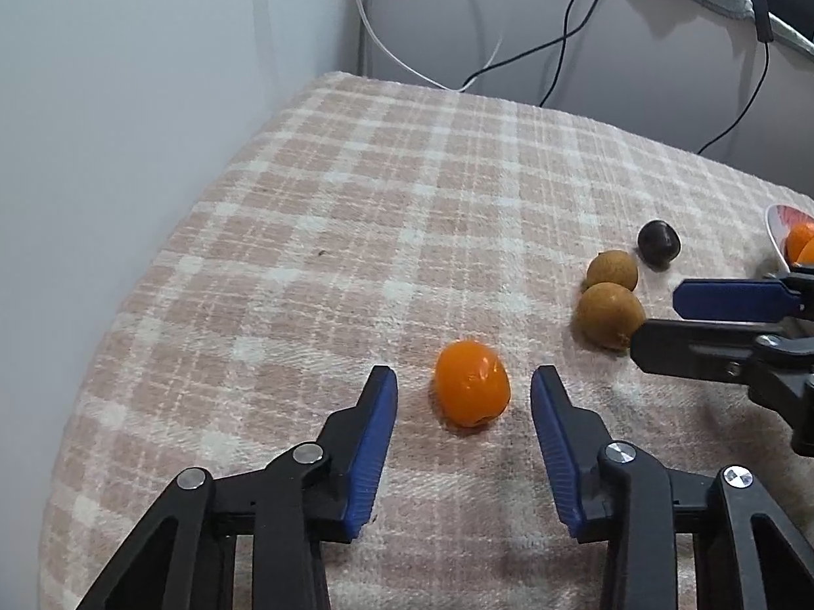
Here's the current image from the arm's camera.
The small orange at pixel (x=474, y=392) measures 2 cm across.
distance from the brown fruit at pixel (x=609, y=314) to the small orange at pixel (x=474, y=392) is roughly 7 cm
From the viewpoint of this photo, the small orange at pixel (x=474, y=392) is 12 cm away.
The distance between the lens and the brown fruit at pixel (x=609, y=314) is 15 cm.
